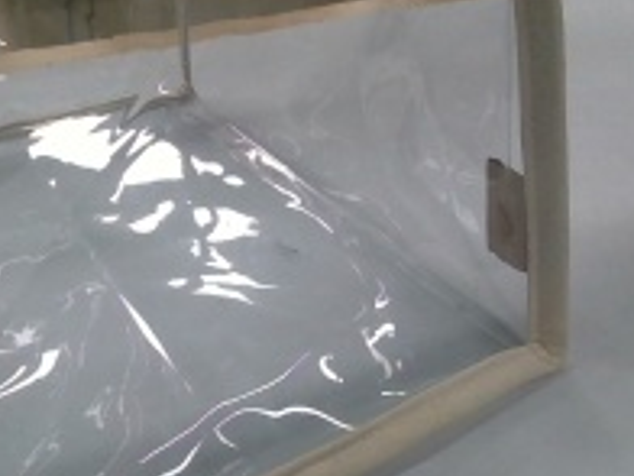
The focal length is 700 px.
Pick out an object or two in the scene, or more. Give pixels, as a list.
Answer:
- clear bag (195,267)

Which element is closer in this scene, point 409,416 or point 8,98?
point 409,416

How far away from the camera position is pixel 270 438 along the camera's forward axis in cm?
19.4

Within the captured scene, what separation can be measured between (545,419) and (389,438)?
4.6cm

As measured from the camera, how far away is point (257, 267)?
0.256 metres

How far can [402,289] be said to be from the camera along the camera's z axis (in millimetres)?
250

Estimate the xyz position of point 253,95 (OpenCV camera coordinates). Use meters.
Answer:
(-0.036, -0.081, 0.395)

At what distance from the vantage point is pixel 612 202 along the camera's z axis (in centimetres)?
31.3

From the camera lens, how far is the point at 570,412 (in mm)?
205

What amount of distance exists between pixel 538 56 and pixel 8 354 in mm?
174

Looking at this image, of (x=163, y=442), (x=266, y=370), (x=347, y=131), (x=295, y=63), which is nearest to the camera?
(x=163, y=442)

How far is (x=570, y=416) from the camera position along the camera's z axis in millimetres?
204

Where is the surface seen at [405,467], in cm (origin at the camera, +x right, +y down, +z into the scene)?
(2.2, 5.9, 18.5)

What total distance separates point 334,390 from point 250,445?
0.104 ft

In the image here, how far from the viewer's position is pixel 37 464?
17.9 cm

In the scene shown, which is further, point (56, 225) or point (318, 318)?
point (56, 225)

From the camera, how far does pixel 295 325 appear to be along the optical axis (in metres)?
0.232

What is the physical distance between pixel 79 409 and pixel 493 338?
0.129 meters
